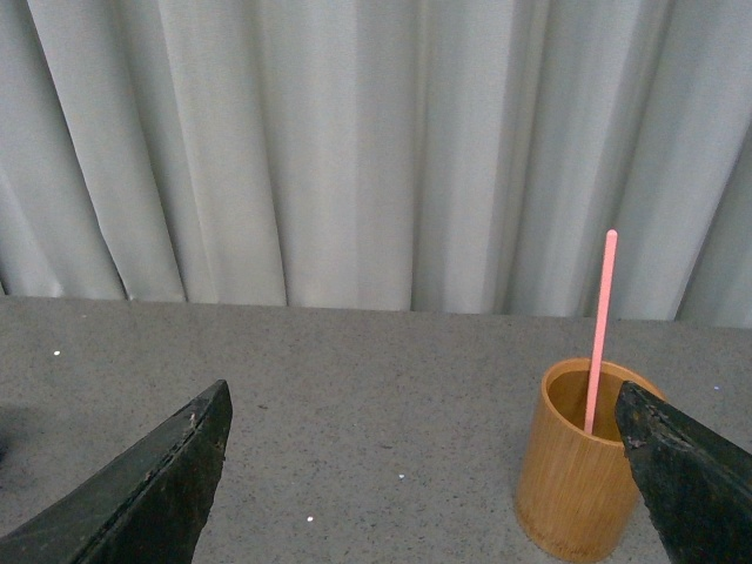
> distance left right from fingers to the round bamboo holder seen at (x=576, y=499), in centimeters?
right 12.6 centimeters
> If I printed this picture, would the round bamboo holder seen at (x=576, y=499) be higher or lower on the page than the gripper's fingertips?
lower
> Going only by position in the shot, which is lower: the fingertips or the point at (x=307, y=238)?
the fingertips
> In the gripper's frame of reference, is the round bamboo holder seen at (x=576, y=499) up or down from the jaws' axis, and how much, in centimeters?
down 21.0 centimeters
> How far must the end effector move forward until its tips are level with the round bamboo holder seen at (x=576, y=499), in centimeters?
12.3 centimeters
